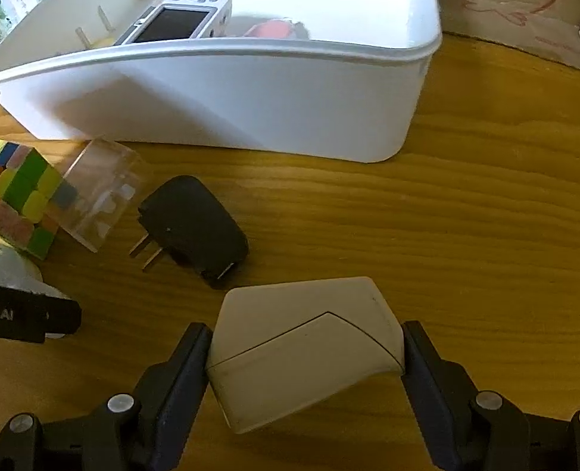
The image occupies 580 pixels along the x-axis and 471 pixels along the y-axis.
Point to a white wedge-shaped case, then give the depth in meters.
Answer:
(303, 349), 0.100 meters

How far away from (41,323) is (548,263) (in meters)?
0.255

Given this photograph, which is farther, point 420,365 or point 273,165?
point 273,165

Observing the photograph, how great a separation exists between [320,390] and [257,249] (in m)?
0.103

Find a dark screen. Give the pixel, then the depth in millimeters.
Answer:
(175, 21), 205 millimeters

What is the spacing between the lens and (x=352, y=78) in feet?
0.454

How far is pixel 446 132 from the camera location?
207 millimetres

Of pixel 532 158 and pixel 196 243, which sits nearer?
pixel 196 243

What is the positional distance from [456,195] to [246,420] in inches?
6.25

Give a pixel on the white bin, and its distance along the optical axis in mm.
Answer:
[241,99], 168 mm

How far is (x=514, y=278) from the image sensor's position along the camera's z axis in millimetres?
164

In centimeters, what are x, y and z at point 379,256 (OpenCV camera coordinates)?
(4.4, 1.0, 17.9)

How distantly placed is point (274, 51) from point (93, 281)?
158mm

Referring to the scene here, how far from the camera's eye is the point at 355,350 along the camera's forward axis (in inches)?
3.88

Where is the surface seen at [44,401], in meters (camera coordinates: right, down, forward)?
(-0.143, 0.095, 0.162)

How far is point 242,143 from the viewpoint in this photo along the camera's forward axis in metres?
0.206

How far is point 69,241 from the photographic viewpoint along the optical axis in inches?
8.10

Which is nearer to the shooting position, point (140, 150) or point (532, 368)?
point (532, 368)

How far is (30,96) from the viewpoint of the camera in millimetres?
190

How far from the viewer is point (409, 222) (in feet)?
0.605
